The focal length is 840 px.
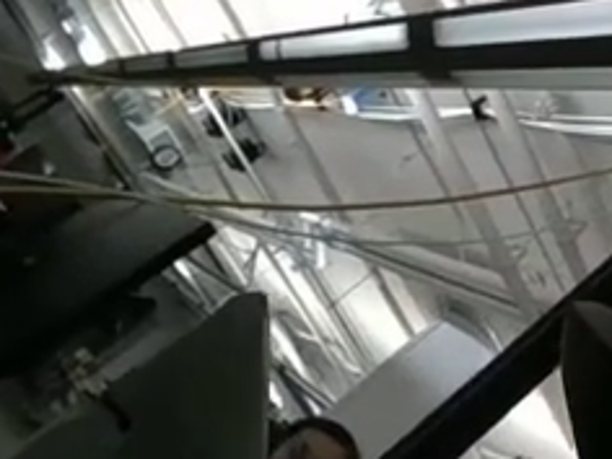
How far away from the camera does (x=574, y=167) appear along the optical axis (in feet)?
9.324

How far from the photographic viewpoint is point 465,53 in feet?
5.899

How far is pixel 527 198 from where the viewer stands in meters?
3.100

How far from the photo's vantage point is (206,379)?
0.266 feet

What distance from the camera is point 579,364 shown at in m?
0.098

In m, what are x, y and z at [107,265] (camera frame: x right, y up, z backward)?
(-0.230, -0.041, -0.997)

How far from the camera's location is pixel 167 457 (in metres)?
0.067

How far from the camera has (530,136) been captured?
2.936 metres

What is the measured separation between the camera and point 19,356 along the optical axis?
3.089 feet

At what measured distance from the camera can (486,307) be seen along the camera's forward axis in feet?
12.180
